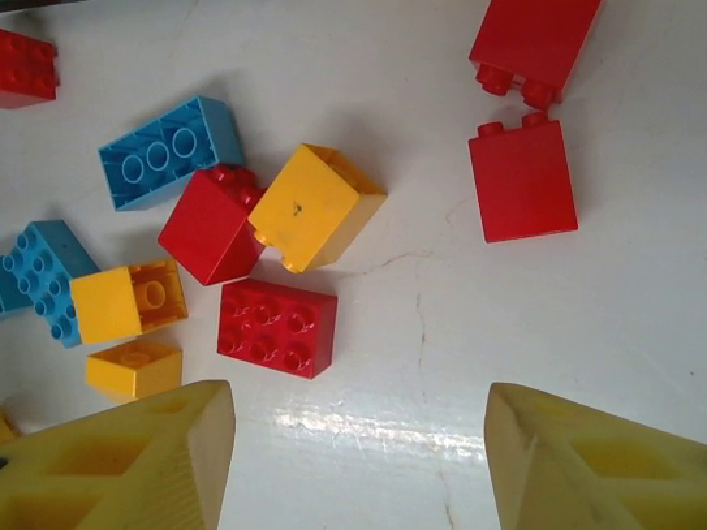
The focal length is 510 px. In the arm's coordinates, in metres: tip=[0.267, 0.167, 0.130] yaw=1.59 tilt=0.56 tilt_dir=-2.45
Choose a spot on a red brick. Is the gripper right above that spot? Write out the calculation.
Red brick: at (277, 326)
Going straight down, the gripper lands at: (467, 299)
Gap right in the image ≈ -0.075 m
Gap up in the image ≈ -0.014 m
Image right, in the arm's axes = (cos(yaw), sin(yaw)) = (cos(1.59), sin(1.59)) = (-0.019, 1.000)
Image up, in the arm's axes = (-sin(yaw), cos(yaw)) = (-1.000, -0.019)
Move = gap right × image right + gap up × image up = -0.075 × (-0.019, 1.000) + (-0.014) × (-1.000, -0.019) = (0.015, -0.075) m
Goal = tip + move = (0.267, 0.167) + (0.015, -0.075) = (0.282, 0.092) m
Length of the move = √(0.015² + (-0.075)²) = 0.076 m
Lined up (within 0.02 m)? 0.076 ≥ 0.02, so no
